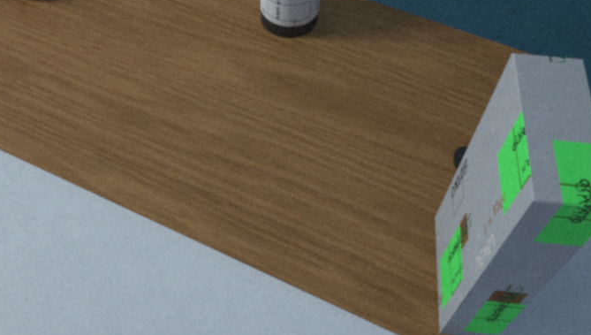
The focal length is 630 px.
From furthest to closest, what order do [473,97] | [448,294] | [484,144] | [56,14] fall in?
[56,14], [473,97], [448,294], [484,144]

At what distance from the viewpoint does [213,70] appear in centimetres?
57.9

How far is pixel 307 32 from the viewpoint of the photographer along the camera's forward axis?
1.997 feet

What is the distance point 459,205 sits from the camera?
16.84 inches

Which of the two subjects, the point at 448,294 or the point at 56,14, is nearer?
the point at 448,294

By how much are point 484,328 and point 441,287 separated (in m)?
0.041

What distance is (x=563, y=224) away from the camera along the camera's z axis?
0.310 meters

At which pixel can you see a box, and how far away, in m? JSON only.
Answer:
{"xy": [520, 196], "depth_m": 0.313}

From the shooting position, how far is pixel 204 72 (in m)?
0.576

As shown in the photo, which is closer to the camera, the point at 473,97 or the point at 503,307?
the point at 503,307

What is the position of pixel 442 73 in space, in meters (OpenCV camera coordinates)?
(0.136, -0.087, 0.588)

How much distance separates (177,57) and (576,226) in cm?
39.3

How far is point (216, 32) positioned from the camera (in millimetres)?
606

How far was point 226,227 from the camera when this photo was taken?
48.7 centimetres

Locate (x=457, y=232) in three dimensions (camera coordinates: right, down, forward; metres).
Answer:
(0.109, 0.044, 0.427)

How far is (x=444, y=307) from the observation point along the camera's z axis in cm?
44.0

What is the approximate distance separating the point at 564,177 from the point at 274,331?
0.230m

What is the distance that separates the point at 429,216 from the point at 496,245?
159 millimetres
